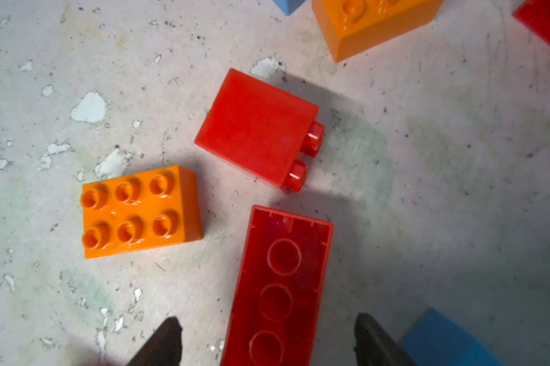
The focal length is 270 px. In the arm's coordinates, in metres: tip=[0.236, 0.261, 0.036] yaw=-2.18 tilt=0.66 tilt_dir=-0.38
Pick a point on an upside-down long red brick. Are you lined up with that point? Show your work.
Upside-down long red brick: pixel (276, 290)
Spot straight below the gripper: (265, 321)
Offset right in the image ~ 0.004 m
Offset up in the image ~ 0.010 m
Image right, in the arm's axes = (cos(yaw), sin(yaw)) = (cos(-2.18), sin(-2.18)) = (-0.572, -0.820)
Image up, in the arm's axes = (-sin(yaw), cos(yaw)) = (0.820, -0.572)
Move = offset right * image right + offset up * image up = 0.004 * (-0.572, -0.820) + 0.010 * (0.820, -0.572) = (0.006, -0.009) m
Target = tip + move = (0.236, 0.261) + (0.006, -0.009) = (0.242, 0.252) m
Distance to move = sqrt(0.006**2 + (-0.009)**2) = 0.011 m
Lined up (within 0.02 m)? 0.011 < 0.02, so yes
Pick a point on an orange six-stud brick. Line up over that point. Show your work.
Orange six-stud brick: pixel (140, 210)
Spot straight below the gripper: (265, 321)
Offset right in the image ~ -0.055 m
Offset up in the image ~ 0.039 m
Image right, in the arm's axes = (cos(yaw), sin(yaw)) = (cos(-2.18), sin(-2.18)) = (-0.572, -0.820)
Image up, in the arm's axes = (-sin(yaw), cos(yaw)) = (0.820, -0.572)
Move = offset right * image right + offset up * image up = -0.055 * (-0.572, -0.820) + 0.039 * (0.820, -0.572) = (0.063, 0.023) m
Target = tip + move = (0.236, 0.261) + (0.063, 0.023) = (0.299, 0.284) m
Distance to move = sqrt(0.063**2 + 0.023**2) = 0.067 m
Lined up to begin with (within 0.02 m)? 0.067 >= 0.02, so no
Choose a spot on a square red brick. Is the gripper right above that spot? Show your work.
Square red brick: pixel (256, 131)
Spot straight below the gripper: (265, 321)
Offset right in the image ~ -0.002 m
Offset up in the image ~ 0.066 m
Image right, in the arm's axes = (cos(yaw), sin(yaw)) = (cos(-2.18), sin(-2.18)) = (-0.572, -0.820)
Image up, in the arm's axes = (-sin(yaw), cos(yaw)) = (0.820, -0.572)
Move = offset right * image right + offset up * image up = -0.002 * (-0.572, -0.820) + 0.066 * (0.820, -0.572) = (0.055, -0.036) m
Target = tip + move = (0.236, 0.261) + (0.055, -0.036) = (0.291, 0.225) m
Distance to move = sqrt(0.055**2 + (-0.036)**2) = 0.066 m
Lined up (within 0.02 m)? 0.066 >= 0.02, so no
